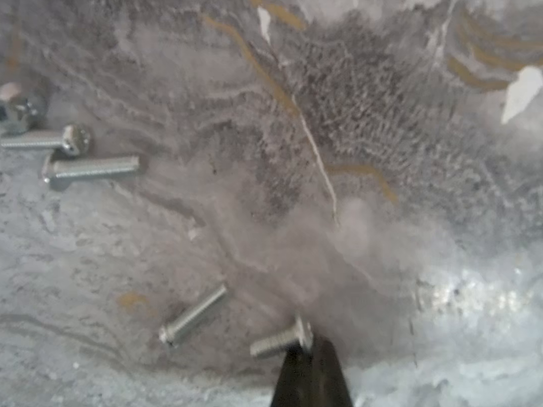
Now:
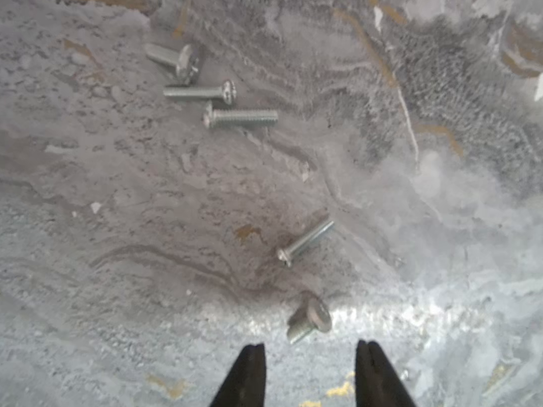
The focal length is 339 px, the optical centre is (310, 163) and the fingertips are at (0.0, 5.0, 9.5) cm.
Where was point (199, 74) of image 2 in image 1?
[43, 115]
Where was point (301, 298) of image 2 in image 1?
[204, 375]
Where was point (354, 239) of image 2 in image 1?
[262, 309]
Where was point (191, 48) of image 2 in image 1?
[17, 87]
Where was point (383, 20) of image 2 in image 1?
[271, 25]
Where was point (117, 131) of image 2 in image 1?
out of view
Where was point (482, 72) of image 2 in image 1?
[421, 88]
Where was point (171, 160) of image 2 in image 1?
[32, 219]
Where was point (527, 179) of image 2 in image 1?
[494, 232]
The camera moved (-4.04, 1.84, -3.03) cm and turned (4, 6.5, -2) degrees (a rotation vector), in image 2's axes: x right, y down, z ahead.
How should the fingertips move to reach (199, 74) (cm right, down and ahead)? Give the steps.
Match in image 1: (43, 115)
Lens distortion: small
With the camera's turn undone = (43, 115) rotated by (-4, -6.5, 2) degrees = (-21, 124)
Parallax in x = -21 - 199 = -220 px
Pixels from centre = -21 - 310 = -331 px
Depth = (focal length * move right - pixels from centre * move ahead) / parallax = (339 * (-4.04) - (-331) * (-3.03)) / (-220) = (-1369.56 - 1002.93) / (-220) = -2372.49 / (-220) = 10.8 cm
Right of the camera = (x - centre x) * depth / focal length = (199 - 310) * 10.8 / 339 = -3.5 cm
Down from the camera = (y - centre y) * depth / focal length = (74 - 163) * 10.8 / 339 = -2.8 cm
From the fingertips = (right, down, depth) - fingertips = (-3.5, -2.8, 10.8) - (0.0, 5.0, 9.5) = (-3.5, -7.8, 1.3) cm
Between the fingers? no
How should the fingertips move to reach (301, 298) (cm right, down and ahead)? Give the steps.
Match in image 1: (204, 375)
Lens distortion: small
With the camera's turn undone = (204, 375) rotated by (-4, -6.5, 2) degrees = (145, 416)
Parallax in x = 145 - 301 = -156 px
Pixels from centre = 145 - 310 = -165 px
Depth = (focal length * move right - pixels from centre * move ahead) / parallax = (339 * (-4.04) - (-165) * (-3.03)) / (-156) = (-1369.56 - 499.95) / (-156) = -1869.51 / (-156) = 12.0 cm
Right of the camera ≈ -0.3 cm
Down from the camera ≈ 4.5 cm
From the fingertips = (right, down, depth) - fingertips = (-0.3, 4.5, 12.0) - (0.0, 5.0, 9.5) = (-0.3, -0.5, 2.5) cm
Between the fingers? no
